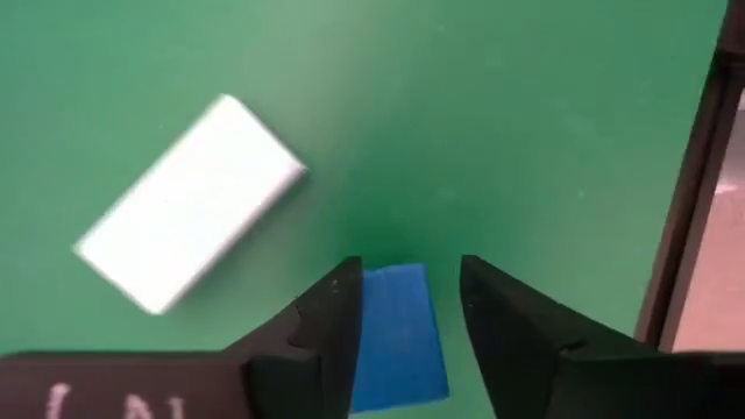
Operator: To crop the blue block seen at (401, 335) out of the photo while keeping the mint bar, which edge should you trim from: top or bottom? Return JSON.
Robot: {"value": "bottom"}
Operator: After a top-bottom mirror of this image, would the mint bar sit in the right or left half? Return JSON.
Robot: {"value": "left"}
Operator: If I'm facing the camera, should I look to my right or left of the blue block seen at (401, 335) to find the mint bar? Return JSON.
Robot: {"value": "right"}
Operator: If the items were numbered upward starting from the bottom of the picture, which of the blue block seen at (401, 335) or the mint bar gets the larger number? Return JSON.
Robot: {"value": "the mint bar"}
